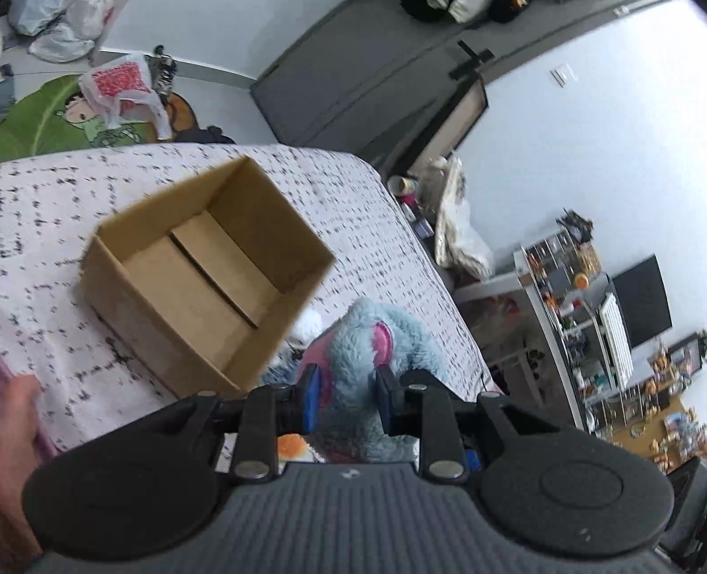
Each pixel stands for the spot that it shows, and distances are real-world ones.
The vector from the spot at column 518, row 224 to the spot at column 354, row 287 has a length of 91.7 centimeters.
The spot at column 518, row 224 lies at roughly 114.0 centimeters from the camera.
In this photo, of the spot at column 354, row 287 and the spot at column 413, row 178, the more distant one is the spot at column 413, row 178.
Measured from the camera, the farther of the spot at column 557, row 184 and the spot at column 84, row 165 is the spot at column 557, row 184.
The spot at column 620, row 183 sits 90.3 centimeters from the camera.
The spot at column 371, row 372 appears at a camera distance of 14.1 centimeters.
In the real scene, the spot at column 84, row 165 and the spot at column 620, row 183 are separated by 146.5 centimeters, point to point.
The spot at column 371, row 372 and the spot at column 557, row 184 are 124.4 centimeters apart.
